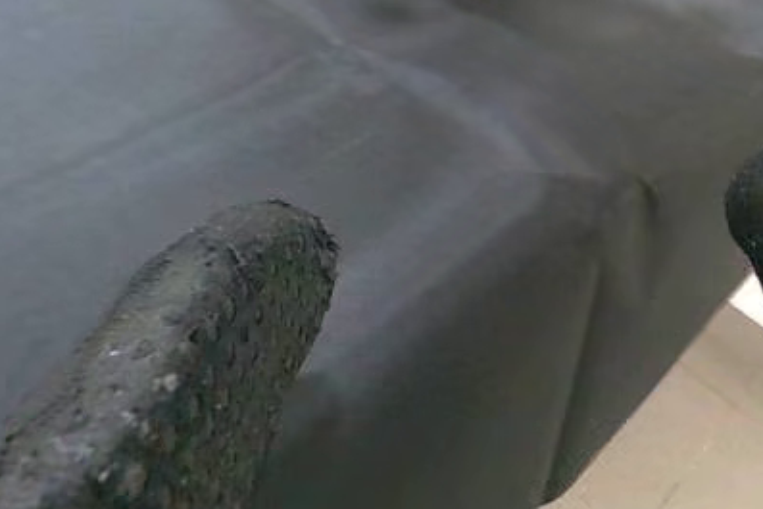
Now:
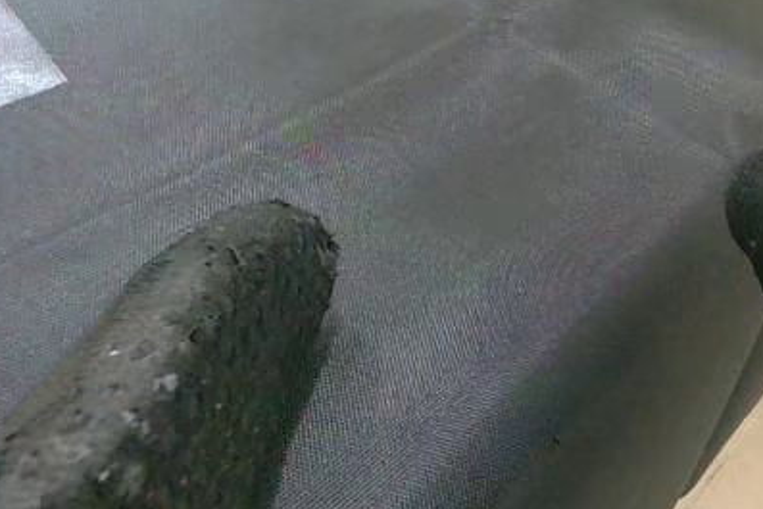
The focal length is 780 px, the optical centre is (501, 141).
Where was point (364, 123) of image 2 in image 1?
[200, 142]
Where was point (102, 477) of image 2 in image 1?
on the gripper
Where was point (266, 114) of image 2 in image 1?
[106, 135]
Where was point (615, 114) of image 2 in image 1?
[448, 127]
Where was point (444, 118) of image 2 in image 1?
[280, 135]
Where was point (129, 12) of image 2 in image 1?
out of view
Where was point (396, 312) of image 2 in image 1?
hidden
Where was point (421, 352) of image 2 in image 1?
hidden
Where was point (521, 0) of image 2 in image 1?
[373, 26]
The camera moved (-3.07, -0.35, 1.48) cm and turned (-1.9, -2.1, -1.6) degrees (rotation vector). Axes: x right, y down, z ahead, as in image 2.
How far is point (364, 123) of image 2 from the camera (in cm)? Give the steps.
Same point in image 1: (200, 142)
Lens distortion: small
With the camera's turn undone = (200, 142) rotated by (1.9, 2.1, 1.6) degrees = (233, 108)
Parallax in x = 233 - 364 = -131 px
Pixels from centre = 233 - 501 = -268 px
Depth = (focal length · move right - pixels from centre · move ahead) / parallax = (780 · (-3.07) - (-268) · 1.48) / (-131) = (-2394.6 - (-396.64)) / (-131) = -1997.96 / (-131) = 15.3 cm
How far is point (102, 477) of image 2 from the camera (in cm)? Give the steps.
Same point in image 1: it moves with the camera, so can't triangulate
Estimated depth ≈ 5.5 cm
